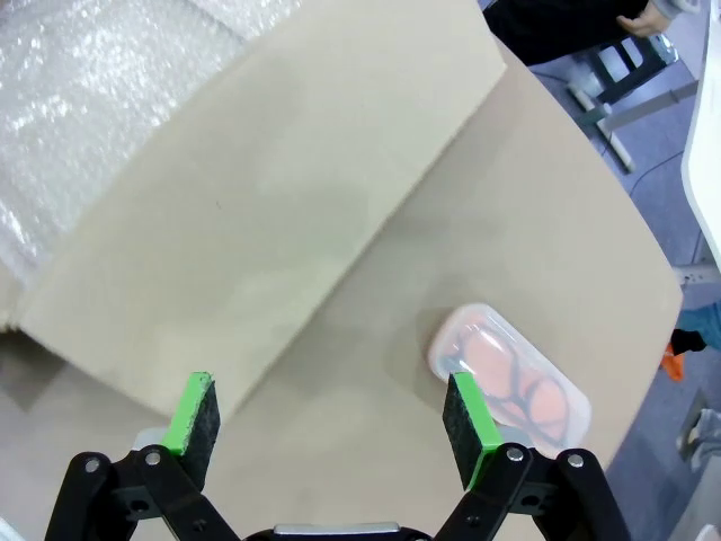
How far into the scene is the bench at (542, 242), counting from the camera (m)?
About 0.322 metres
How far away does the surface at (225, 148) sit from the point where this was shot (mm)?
About 171 millimetres
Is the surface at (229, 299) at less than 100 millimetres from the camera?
Nope
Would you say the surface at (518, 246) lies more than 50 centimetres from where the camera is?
Nope
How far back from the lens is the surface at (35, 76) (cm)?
About 20.4 centimetres
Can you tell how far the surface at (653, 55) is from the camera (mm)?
About 1204 millimetres
